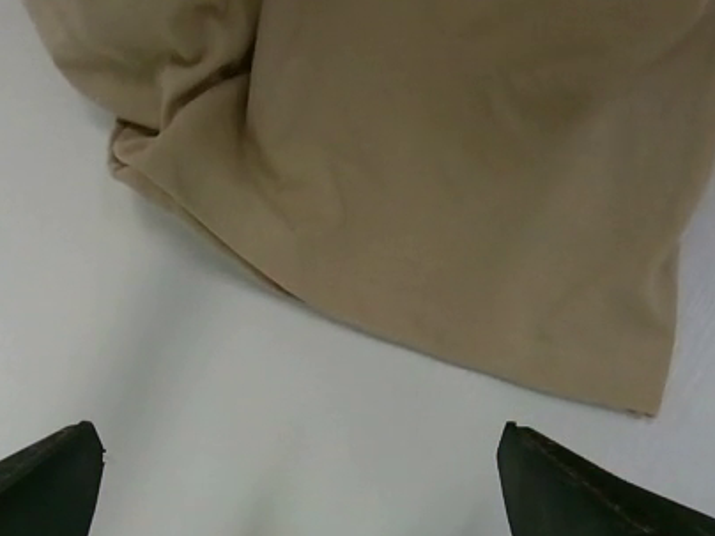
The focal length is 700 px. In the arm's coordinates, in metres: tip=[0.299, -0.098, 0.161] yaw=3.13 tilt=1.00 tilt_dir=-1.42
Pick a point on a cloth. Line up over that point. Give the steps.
Cloth: at (453, 133)
Where the gripper would land: (400, 437)
Error right in the picture ≈ 0.026 m
Error up in the picture ≈ 0.132 m
Picture right, in the arm's axes = (cos(yaw), sin(yaw)) = (cos(3.13), sin(3.13)) = (-1.000, 0.012)
Picture up, in the arm's axes = (-sin(yaw), cos(yaw)) = (-0.012, -1.000)
Move = error right × picture right + error up × picture up = 0.026 × (-1.000, 0.012) + 0.132 × (-0.012, -1.000) = (-0.028, -0.132) m
Target = tip + move = (0.299, -0.098) + (-0.028, -0.132) = (0.271, -0.230) m
Length of the move = √((-0.028)² + (-0.132)²) = 0.135 m
Lined up before moving (within 0.02 m)? 0.135 ≥ 0.02, so no
